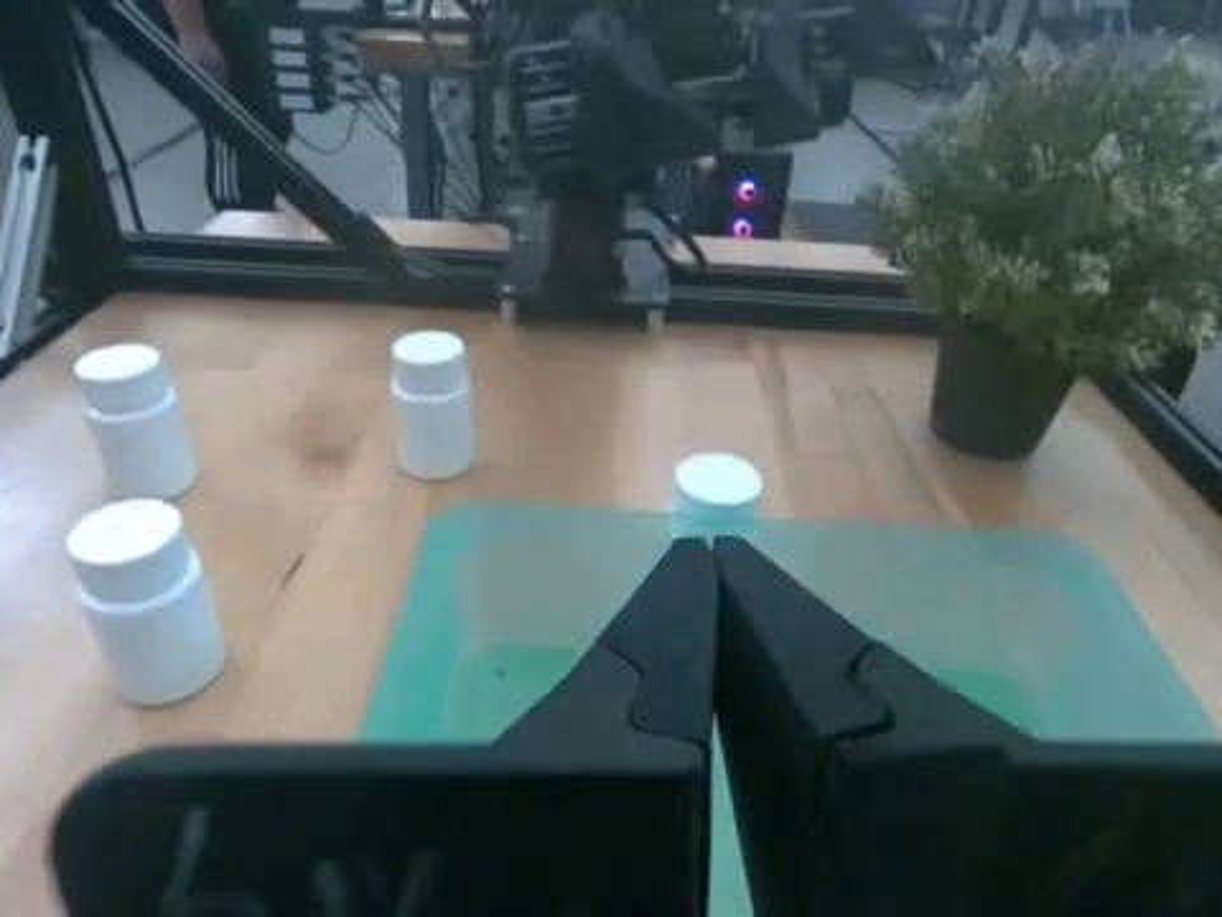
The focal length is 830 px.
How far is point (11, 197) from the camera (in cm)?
54.3
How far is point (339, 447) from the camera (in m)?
0.46
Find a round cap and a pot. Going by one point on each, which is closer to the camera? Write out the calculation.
Round cap: pixel (126, 543), depth ≈ 28.1 cm
Pot: pixel (1001, 385), depth ≈ 45.8 cm
Depths: 28.1 < 45.8
Closer: round cap
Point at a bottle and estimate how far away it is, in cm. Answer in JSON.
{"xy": [136, 419], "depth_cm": 38.1}
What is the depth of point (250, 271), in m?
0.61
